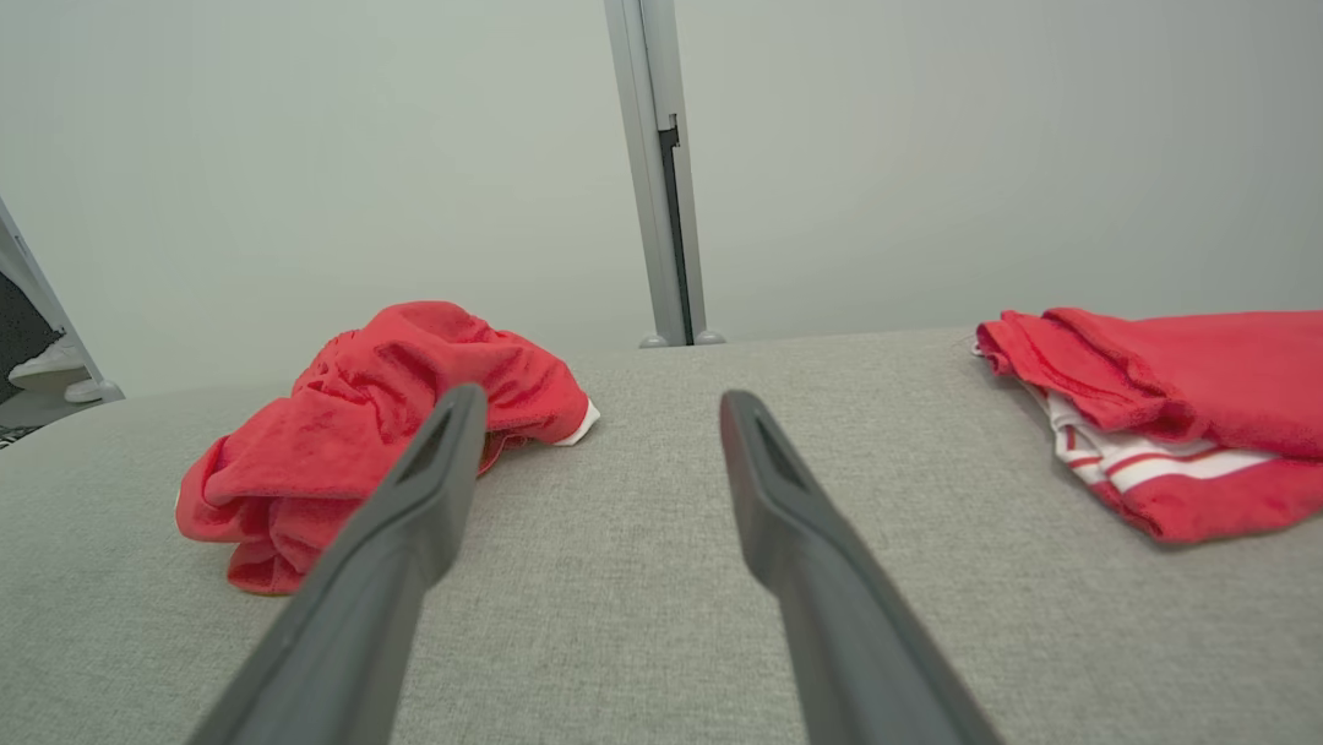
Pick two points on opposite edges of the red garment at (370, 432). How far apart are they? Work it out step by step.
True span ≈ 18.3 cm
Endpoints: (182, 533), (535, 345)
Span in pixels = √((535 − 182)² + (533 − 345)²) = 400 px
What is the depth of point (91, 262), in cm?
89.2
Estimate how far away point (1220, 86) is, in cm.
51.6
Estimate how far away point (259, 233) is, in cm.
80.5
